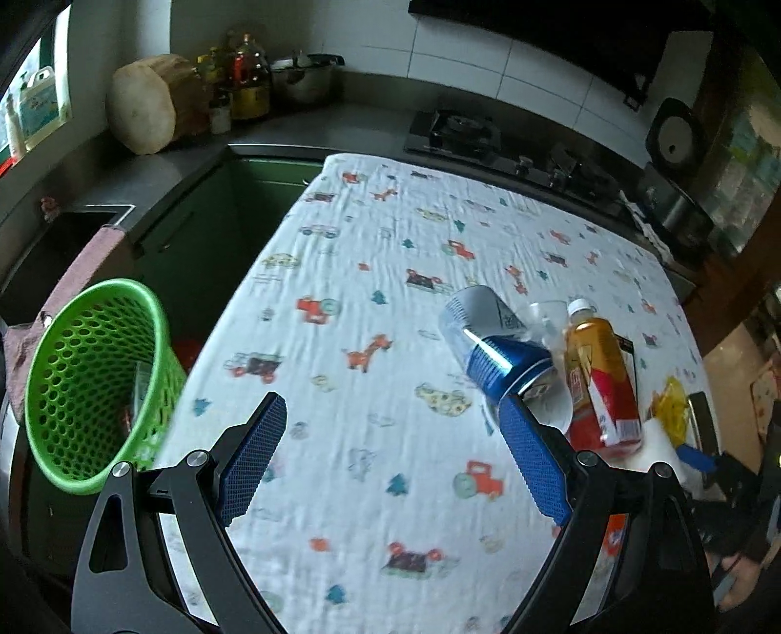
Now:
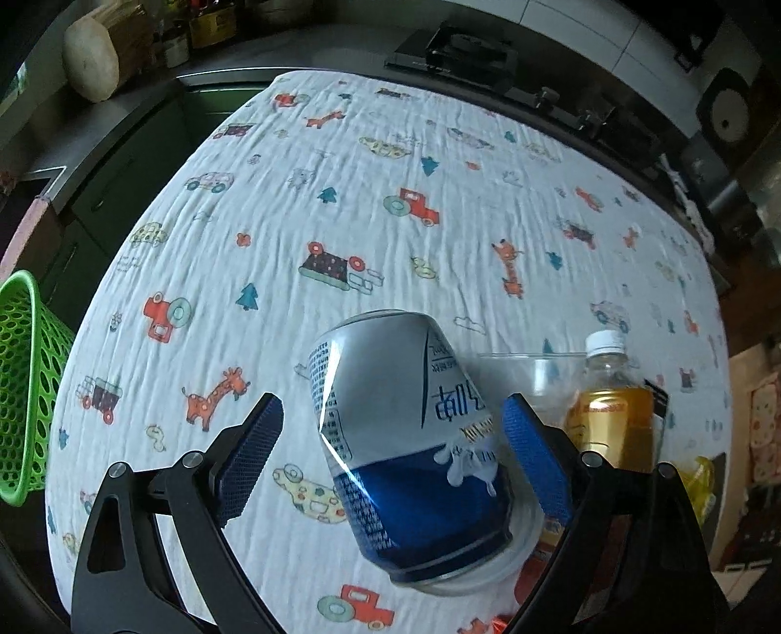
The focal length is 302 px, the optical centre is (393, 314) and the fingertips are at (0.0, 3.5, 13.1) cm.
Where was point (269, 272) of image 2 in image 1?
[388, 285]
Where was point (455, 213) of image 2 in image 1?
[482, 253]
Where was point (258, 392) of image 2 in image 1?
[398, 346]
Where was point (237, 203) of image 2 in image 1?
[350, 245]
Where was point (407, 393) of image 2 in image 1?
[493, 316]
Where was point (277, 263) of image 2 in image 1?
[391, 280]
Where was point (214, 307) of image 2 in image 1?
[356, 303]
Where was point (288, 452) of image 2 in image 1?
[423, 377]
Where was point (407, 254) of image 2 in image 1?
[462, 275]
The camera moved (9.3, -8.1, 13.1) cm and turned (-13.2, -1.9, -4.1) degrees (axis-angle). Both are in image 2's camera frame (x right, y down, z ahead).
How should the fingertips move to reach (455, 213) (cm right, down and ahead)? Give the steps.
Same point in image 1: (482, 253)
Lens distortion: too large to triangulate
Estimated depth ≈ 23.3 cm
Right of the camera ≈ 5.1 cm
Down from the camera ≈ -8.2 cm
Offset = (right, down, depth) - fingertips = (5.1, -8.2, 23.3) - (0.0, 3.5, 13.1) = (5.1, -11.7, 10.2) cm
Between the fingers? no
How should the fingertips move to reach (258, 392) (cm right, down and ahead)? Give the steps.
Same point in image 1: (398, 346)
Lens distortion: too large to triangulate
Estimated depth ≈ 15.7 cm
Right of the camera ≈ -7.7 cm
Down from the camera ≈ 4.4 cm
Offset = (right, down, depth) - fingertips = (-7.7, 4.4, 15.7) - (0.0, 3.5, 13.1) = (-7.7, 0.9, 2.6) cm
Between the fingers? no
